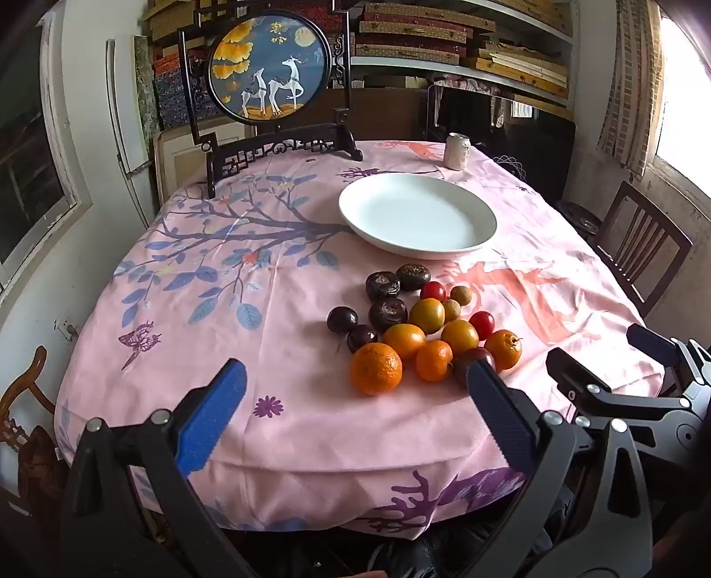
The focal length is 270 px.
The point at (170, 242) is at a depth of 0.41 m.
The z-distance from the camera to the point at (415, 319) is 0.27 m.
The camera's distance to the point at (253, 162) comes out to 0.65 m.
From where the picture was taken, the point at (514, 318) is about 0.29 m away.
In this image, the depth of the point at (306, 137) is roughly 0.62 m.
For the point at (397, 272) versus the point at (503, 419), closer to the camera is the point at (503, 419).
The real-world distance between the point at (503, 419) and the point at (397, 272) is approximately 0.26 m.
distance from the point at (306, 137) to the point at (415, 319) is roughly 0.57 m
